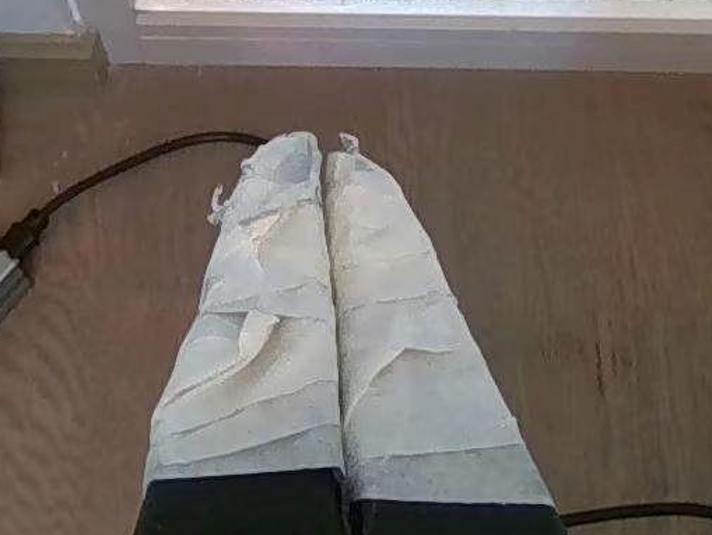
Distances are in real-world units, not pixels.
Straight-line distance, pixel (539,147) to pixel (642,383)?

~21.6 cm

What's the distance from my viewpoint to pixel (711,339)?

Depth: 77.9 cm.

How far does pixel (711,339) sit from pixel (474,49)?

It comes to 31.1 cm.

Distance between pixel (441,195) and pixel (87,457) please

Straight line: 36.6 cm.

the depth at pixel (642,383)?

76.2 cm.

which one is more distant pixel (87,457) or pixel (425,149)

Pixel (425,149).

100 cm — is pixel (474,49) closer than that to the camera? Yes or no?

Yes

I'd like the distance from the camera to pixel (441,195).

Its depth is about 80.6 cm.

